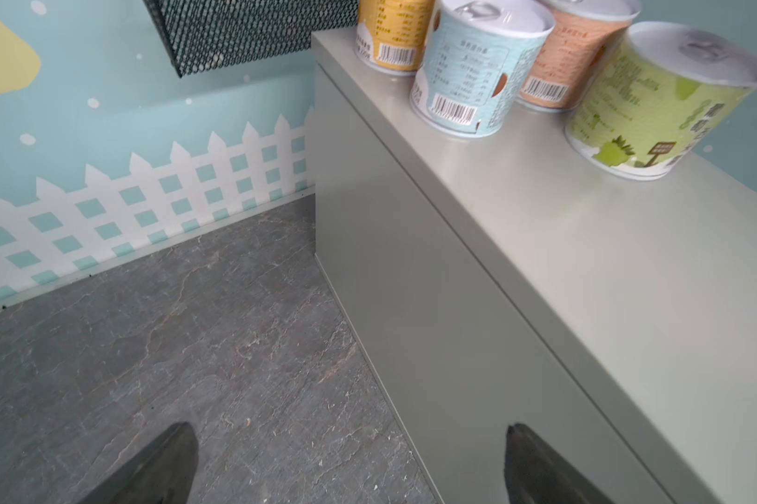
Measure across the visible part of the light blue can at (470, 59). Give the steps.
Physical size ≈ 6.6 cm
Opposite edges: (426, 48), (526, 75)
Apparent size = √((526 - 426)² + (75 - 48)²) = 104 px
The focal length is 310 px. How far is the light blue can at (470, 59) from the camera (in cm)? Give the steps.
Distance = focal length × physical size / apparent size = 310 × 6.6 / 104 = 19.7 cm
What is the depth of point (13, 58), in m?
0.342
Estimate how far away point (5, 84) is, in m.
0.353
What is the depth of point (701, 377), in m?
0.142
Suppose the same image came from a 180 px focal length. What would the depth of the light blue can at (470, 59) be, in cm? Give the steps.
Distance = focal length × physical size / apparent size = 180 × 6.6 / 104 = 11.4 cm
